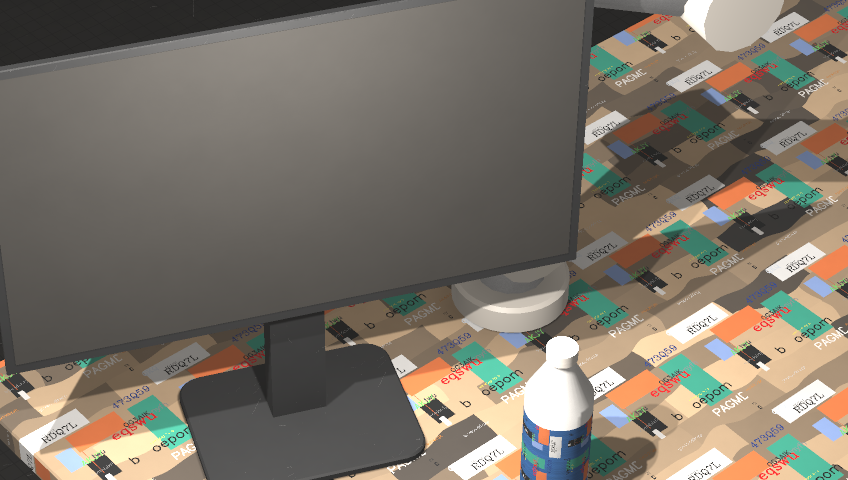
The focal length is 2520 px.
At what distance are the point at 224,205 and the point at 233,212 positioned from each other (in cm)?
1.3

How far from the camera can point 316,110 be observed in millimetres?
2264

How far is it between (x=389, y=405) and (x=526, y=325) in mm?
183

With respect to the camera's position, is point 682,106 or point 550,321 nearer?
point 550,321

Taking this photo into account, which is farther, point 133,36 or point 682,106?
point 133,36

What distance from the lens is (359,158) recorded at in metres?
2.316

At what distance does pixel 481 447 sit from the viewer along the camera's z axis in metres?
2.500

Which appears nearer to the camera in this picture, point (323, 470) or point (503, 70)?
point (503, 70)

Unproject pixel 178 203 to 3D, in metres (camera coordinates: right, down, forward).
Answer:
(-0.222, -0.033, 2.284)

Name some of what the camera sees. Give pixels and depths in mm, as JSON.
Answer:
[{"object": "monitor", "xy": [287, 203], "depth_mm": 2324}]

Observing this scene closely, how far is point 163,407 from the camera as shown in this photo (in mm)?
2536

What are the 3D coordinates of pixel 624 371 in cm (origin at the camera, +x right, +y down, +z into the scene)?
(20.6, 13.5, 258.4)

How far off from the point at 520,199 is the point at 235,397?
1.198ft

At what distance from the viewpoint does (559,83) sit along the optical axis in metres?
2.333

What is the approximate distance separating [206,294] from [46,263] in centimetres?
16.4

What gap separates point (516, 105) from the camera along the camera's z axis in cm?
233.4

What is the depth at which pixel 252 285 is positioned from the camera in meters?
2.377

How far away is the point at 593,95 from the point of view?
115.39 inches
